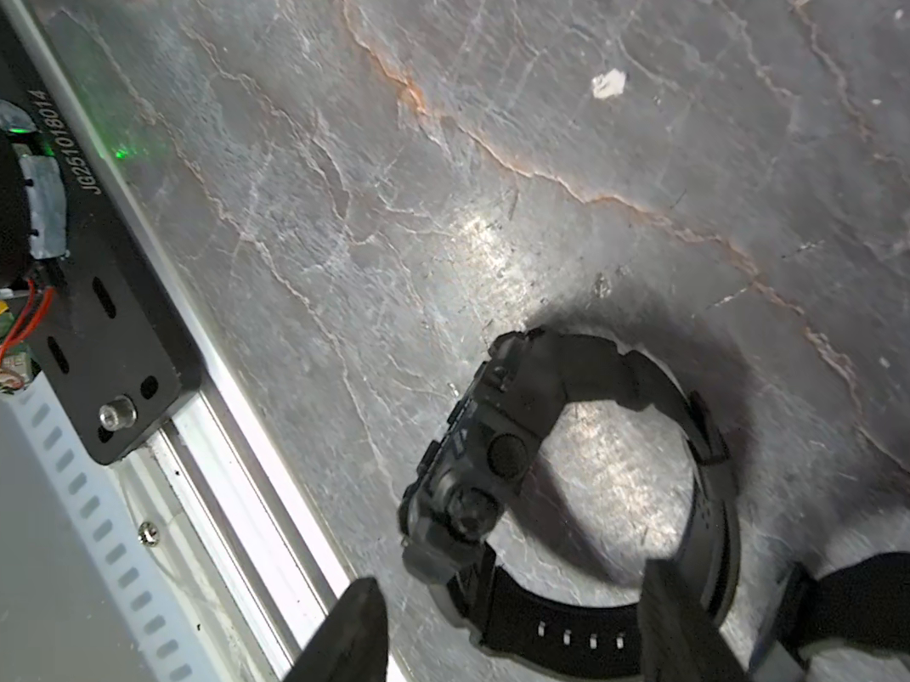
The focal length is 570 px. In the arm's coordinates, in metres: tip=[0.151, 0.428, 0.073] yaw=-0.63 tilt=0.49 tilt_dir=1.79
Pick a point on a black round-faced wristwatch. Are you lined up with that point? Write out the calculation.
Black round-faced wristwatch: at (594, 645)
Spot straight below the gripper: (595, 465)
Offset right in the image ≈ 0.003 m
Offset up in the image ≈ -0.042 m
Image right, in the arm's axes = (cos(yaw), sin(yaw)) = (cos(-0.63), sin(-0.63)) = (0.808, -0.589)
Image up, in the arm's axes = (-sin(yaw), cos(yaw)) = (0.589, 0.808)
Move = offset right × image right + offset up × image up = 0.003 × (0.808, -0.589) + (-0.042) × (0.589, 0.808) = (-0.022, -0.036) m
Goal = tip + move = (0.151, 0.428) + (-0.022, -0.036) = (0.129, 0.392) m
Distance to move = √((-0.022)² + (-0.036)²) = 0.042 m
Lined up (within 0.02 m)? 0.042 ≥ 0.02, so no
